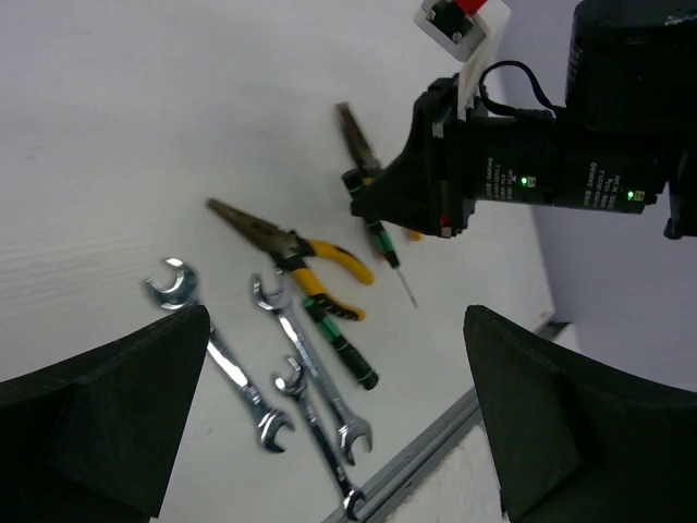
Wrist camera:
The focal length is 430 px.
Question: Is pixel (618,478) less than 10 centimetres out from the lens? Yes or no?
Answer: yes

Question: Which one is deeper in the image, pixel (56,118) or pixel (117,400)?
Answer: pixel (56,118)

Question: Tell me the distance between the camera and pixel (426,199). A rough figure will do. Write numbers in words.
Answer: thirty-one centimetres

Question: Give me the direct distance from pixel (635,98) to pixel (56,118). A rough figure will do. Write numbers in words.
Answer: thirty-one centimetres

Question: I'd like to know which is nearer the camera: pixel (559,414) or pixel (635,98).
Answer: pixel (559,414)

Question: I'd like the distance from the camera to pixel (547,470). A rough figure will do. Write numbers in words.
Answer: nine centimetres

